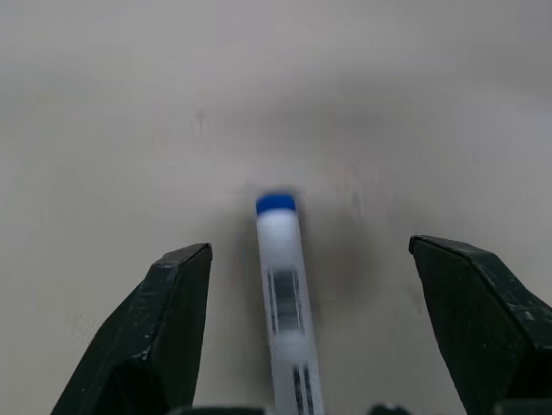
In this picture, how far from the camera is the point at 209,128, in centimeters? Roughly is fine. 15 cm
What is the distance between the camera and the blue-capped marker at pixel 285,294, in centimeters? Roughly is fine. 12 cm
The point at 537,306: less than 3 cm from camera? no
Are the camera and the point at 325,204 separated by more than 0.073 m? yes
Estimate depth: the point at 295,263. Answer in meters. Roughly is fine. 0.12 m
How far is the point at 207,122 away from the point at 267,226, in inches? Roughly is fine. 2 in
